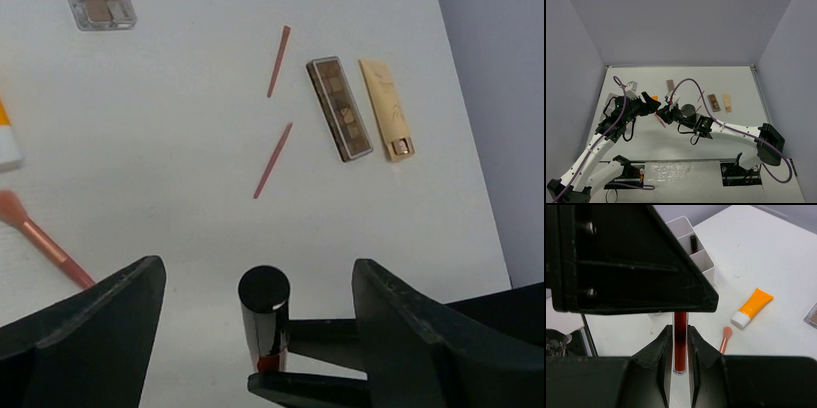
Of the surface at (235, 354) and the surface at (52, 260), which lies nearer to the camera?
surface at (52, 260)
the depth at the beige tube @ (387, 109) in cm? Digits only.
59.1
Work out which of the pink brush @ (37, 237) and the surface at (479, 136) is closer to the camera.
pink brush @ (37, 237)
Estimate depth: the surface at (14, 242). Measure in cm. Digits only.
32.2
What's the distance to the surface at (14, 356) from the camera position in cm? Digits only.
6.8
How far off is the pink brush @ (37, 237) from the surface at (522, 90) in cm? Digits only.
76.2
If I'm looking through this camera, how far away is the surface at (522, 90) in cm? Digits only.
75.5
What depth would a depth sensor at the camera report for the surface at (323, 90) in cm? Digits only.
54.1
